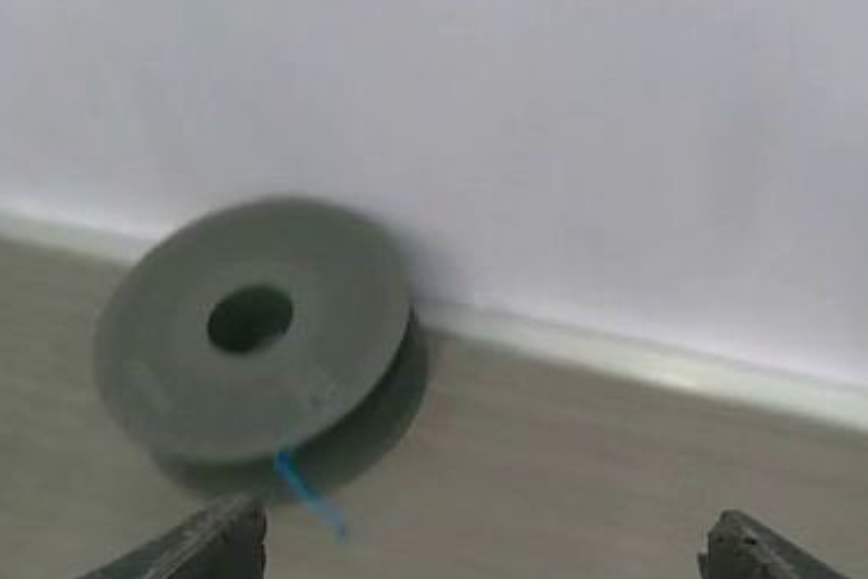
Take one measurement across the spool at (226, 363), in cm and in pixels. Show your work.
Physical span ≈ 19.0 cm
Edge pixels: (105, 403), (409, 305)
Apparent span = √((409 − 105)² + (403 − 305)²) = 319 px
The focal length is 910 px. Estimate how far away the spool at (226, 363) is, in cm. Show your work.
Distance = focal length × physical span ÷ apparent span = 910 × 19.0 ÷ 319 = 54.2 cm
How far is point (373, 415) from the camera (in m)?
0.56
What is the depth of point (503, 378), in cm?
59.0
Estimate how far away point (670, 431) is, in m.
0.56
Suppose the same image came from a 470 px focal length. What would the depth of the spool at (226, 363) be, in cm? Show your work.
Distance = focal length × physical span ÷ apparent span = 470 × 19.0 ÷ 319 = 28.0 cm
